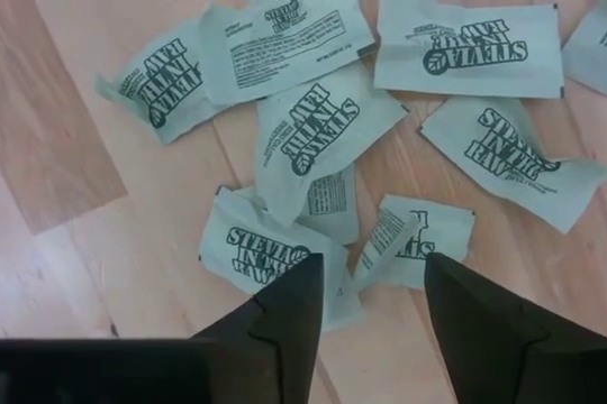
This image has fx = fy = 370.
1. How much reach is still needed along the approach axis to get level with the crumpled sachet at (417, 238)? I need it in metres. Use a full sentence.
Moving straight along its axis, the tool tip reaches the level of the crumpled sachet at (417, 238) after 0.027 m.
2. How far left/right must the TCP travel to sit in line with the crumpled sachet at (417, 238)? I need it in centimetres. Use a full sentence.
The sideways correction needed to align the end effector with the crumpled sachet at (417, 238) is 1.8 cm to the right.
